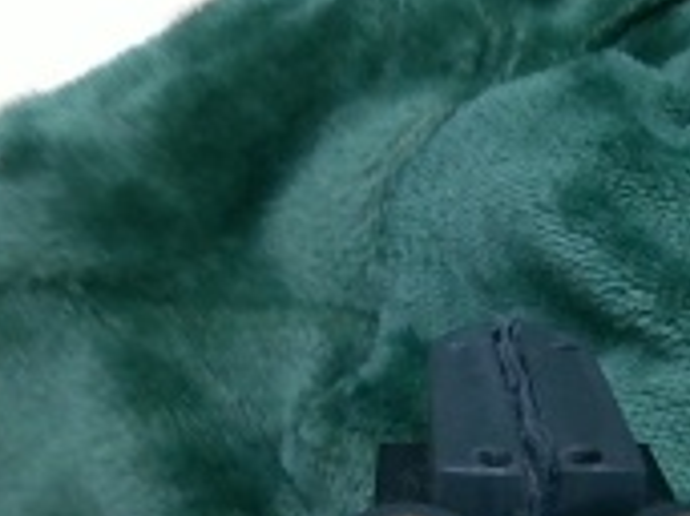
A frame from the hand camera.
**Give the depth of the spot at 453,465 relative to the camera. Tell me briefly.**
The estimated depth of the spot at 453,465 from the camera is 7.4 cm.

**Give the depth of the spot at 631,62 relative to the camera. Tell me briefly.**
The estimated depth of the spot at 631,62 from the camera is 14.8 cm.

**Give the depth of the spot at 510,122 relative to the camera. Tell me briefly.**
The estimated depth of the spot at 510,122 from the camera is 14.0 cm.

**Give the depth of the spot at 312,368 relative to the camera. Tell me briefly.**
The estimated depth of the spot at 312,368 from the camera is 13.4 cm.

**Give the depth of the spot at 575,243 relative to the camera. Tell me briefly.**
The estimated depth of the spot at 575,243 from the camera is 11.2 cm.

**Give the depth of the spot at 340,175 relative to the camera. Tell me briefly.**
The estimated depth of the spot at 340,175 from the camera is 14.5 cm.

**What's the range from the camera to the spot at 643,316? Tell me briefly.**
From where the picture was taken, the spot at 643,316 is about 10.5 cm away.

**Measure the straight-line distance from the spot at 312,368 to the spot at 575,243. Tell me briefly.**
Going straight from the spot at 312,368 to the spot at 575,243 covers 4.5 cm.

